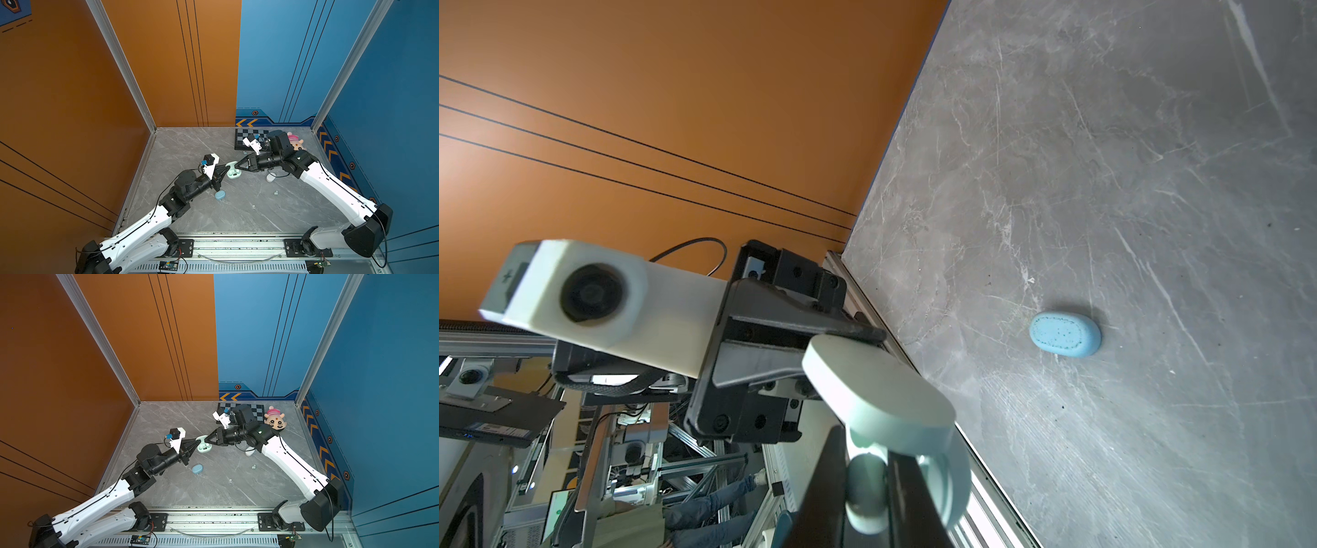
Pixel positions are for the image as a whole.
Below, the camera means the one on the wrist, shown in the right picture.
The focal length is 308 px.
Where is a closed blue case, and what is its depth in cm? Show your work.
Position in the image: (1064, 331)
Edge pixels: (1061, 355), (1070, 312)
Apparent size = √((1070 - 1061)² + (355 - 312)²) = 44 px
True size ≈ 3.9 cm
Distance from the camera = focal length × true size / apparent size = 308 × 3.9 / 44 = 27.3 cm
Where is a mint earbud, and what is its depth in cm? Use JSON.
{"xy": [868, 494], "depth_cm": 7.8}
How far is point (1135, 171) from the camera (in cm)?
29.3
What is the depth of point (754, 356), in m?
0.136
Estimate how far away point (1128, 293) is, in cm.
28.3
